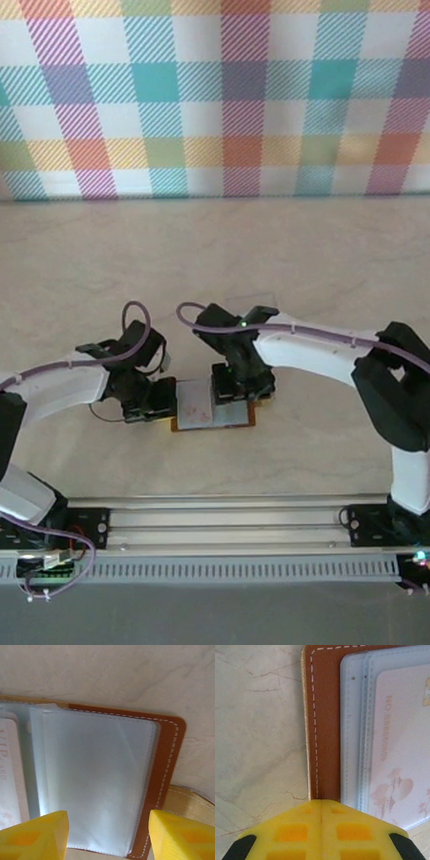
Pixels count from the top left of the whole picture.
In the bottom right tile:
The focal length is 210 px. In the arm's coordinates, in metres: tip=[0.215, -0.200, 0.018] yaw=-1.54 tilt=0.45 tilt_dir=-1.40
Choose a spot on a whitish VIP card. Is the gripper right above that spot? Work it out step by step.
Whitish VIP card: pixel (420, 747)
Where the gripper would land: (317, 805)
Offset right in the image ≈ 0.043 m
Offset up in the image ≈ 0.027 m
Image right, in the arm's axes = (cos(yaw), sin(yaw)) = (cos(-1.54), sin(-1.54)) = (0.031, -1.000)
Image up, in the arm's axes = (-sin(yaw), cos(yaw)) = (1.000, 0.031)
Move = offset right · image right + offset up · image up = 0.043 · (0.031, -1.000) + 0.027 · (1.000, 0.031) = (0.028, -0.042) m
New position = tip + move = (0.215, -0.200) + (0.028, -0.042) = (0.243, -0.242) m
Distance to move = √(0.028² + (-0.042)²) = 0.050 m
Lined up (within 0.02 m)? 0.050 ≥ 0.02, so no
